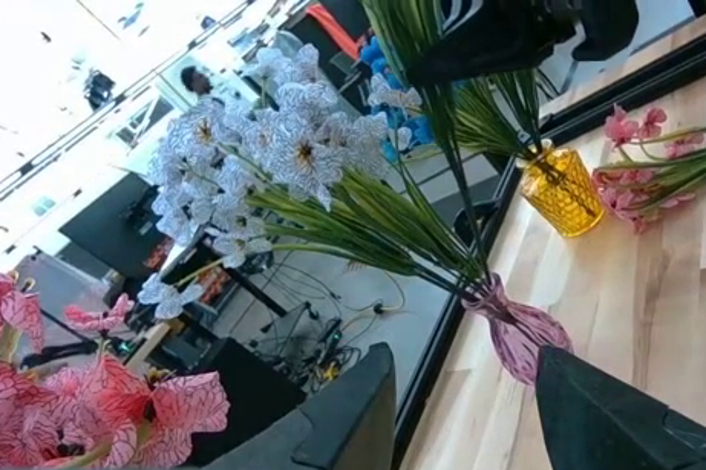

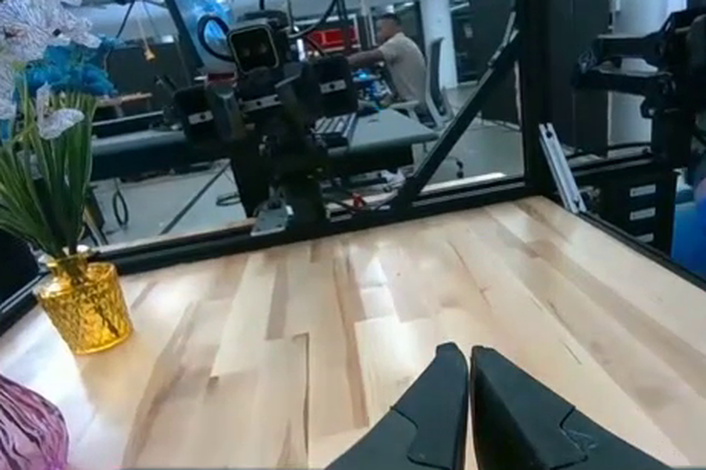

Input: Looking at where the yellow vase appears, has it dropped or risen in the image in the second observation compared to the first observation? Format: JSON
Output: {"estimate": "dropped"}
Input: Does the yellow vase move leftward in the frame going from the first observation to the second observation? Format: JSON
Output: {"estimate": "yes"}
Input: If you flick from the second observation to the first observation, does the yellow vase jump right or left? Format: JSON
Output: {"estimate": "right"}
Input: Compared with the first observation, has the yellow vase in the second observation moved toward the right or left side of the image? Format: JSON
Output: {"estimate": "left"}
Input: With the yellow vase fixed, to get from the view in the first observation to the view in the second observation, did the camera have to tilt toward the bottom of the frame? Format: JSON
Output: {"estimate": "no"}
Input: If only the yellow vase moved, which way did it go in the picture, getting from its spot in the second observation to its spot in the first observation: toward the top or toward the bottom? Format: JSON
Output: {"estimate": "toward the top"}
